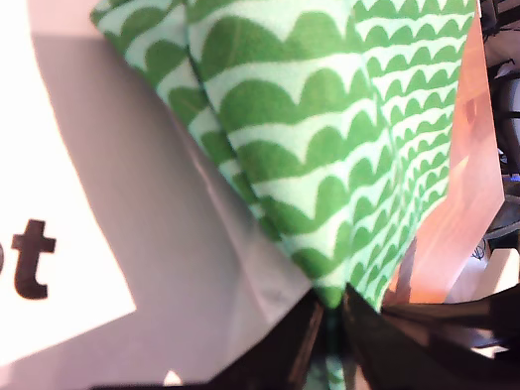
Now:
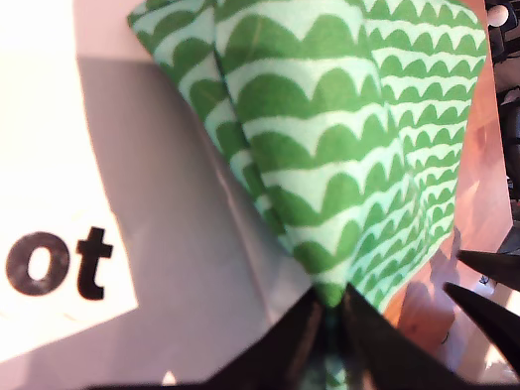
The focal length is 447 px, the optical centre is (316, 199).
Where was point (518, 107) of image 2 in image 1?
[511, 81]
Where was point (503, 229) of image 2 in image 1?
[495, 205]
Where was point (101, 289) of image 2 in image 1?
[44, 287]
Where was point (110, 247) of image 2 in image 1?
[53, 241]
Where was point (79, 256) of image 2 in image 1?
[16, 252]
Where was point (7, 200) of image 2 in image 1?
out of view
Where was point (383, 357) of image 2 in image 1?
on the gripper
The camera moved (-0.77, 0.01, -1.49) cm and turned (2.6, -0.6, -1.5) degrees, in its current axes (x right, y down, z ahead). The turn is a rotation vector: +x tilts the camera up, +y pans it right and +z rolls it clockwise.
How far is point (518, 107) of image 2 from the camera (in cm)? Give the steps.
Same point in image 1: (511, 81)
Lens distortion: small
With the camera's turn undone = (511, 81) rotated by (-2.6, 0.6, 1.5) degrees = (517, 107)
Parallax in x = 517 - 518 = -1 px, too small to triangulate
Depth by eye ≈ 191.2 cm
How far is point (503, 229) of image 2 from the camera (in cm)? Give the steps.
Same point in image 1: (495, 205)
Lens distortion: small
With the camera's turn undone = (495, 205) rotated by (-2.6, 0.6, 1.5) degrees = (500, 230)
Parallax in x = 500 - 503 = -3 px, too small to triangulate
Depth by eye ≈ 52.9 cm
